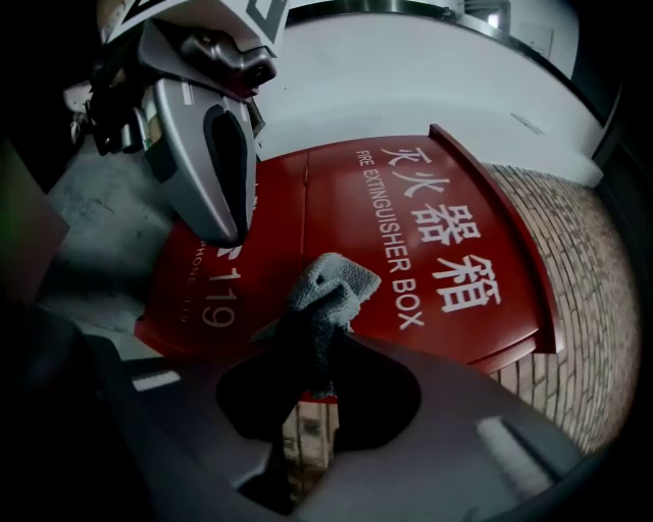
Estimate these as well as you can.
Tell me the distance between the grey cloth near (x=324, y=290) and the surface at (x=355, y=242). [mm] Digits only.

57

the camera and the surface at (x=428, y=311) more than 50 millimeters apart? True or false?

True.

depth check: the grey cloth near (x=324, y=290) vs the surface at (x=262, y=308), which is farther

surface at (x=262, y=308)

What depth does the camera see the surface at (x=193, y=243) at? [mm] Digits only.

198

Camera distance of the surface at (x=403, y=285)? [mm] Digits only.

113

